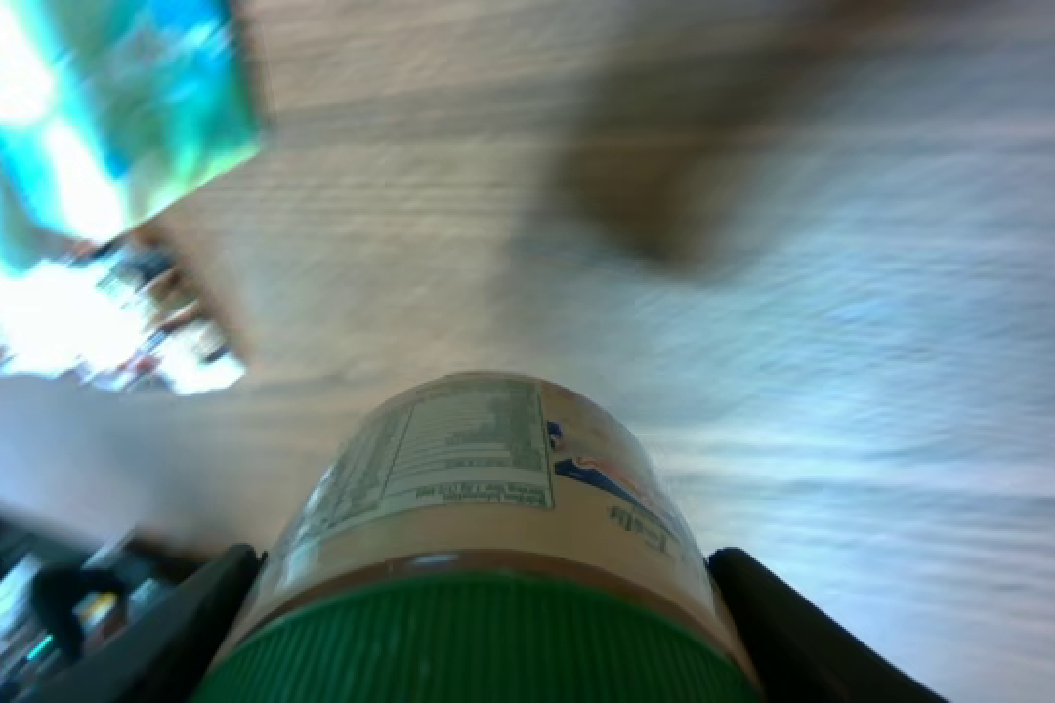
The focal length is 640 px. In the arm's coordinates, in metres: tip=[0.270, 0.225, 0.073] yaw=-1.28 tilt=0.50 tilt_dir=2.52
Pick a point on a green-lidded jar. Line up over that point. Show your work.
Green-lidded jar: at (485, 575)
Going straight down, the gripper lands at: (642, 288)
Gap right in the picture ~ 0.005 m (measured parallel to the ground, though from here the point appears left of the landing spot)
Gap up in the picture ~ 0.030 m (measured parallel to the ground, though from here the point appears below the landing spot)
Picture right, in the arm's axes = (cos(yaw), sin(yaw)) = (cos(-1.28), sin(-1.28)) = (0.287, -0.958)
Picture up, in the arm's axes = (-sin(yaw), cos(yaw)) = (0.958, 0.287)
Move = gap right * picture right + gap up * picture up = 0.005 * (0.287, -0.958) + 0.030 * (0.958, 0.287) = (0.030, 0.004) m
Target = tip + move = (0.270, 0.225) + (0.030, 0.004) = (0.300, 0.229) m
Distance to move = sqrt(0.030**2 + 0.004**2) = 0.030 m
Lined up before moving (within 0.02 m)? 0.030 >= 0.02, so no
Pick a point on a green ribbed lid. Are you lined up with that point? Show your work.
Green ribbed lid: at (464, 637)
Going straight down, the gripper lands at: (642, 288)
Gap right in the picture ~ 0.006 m (measured parallel to the ground, though from here the point appears left of the landing spot)
Gap up in the picture ~ 0.031 m (measured parallel to the ground, though from here the point appears below the landing spot)
Picture right, in the arm's axes = (cos(yaw), sin(yaw)) = (cos(-1.28), sin(-1.28)) = (0.287, -0.958)
Picture up, in the arm's axes = (-sin(yaw), cos(yaw)) = (0.958, 0.287)
Move = gap right * picture right + gap up * picture up = 0.006 * (0.287, -0.958) + 0.031 * (0.958, 0.287) = (0.031, 0.003) m
Target = tip + move = (0.270, 0.225) + (0.031, 0.003) = (0.301, 0.228) m
Distance to move = sqrt(0.031**2 + 0.003**2) = 0.031 m
Lined up (within 0.02 m)? 0.031 >= 0.02, so no
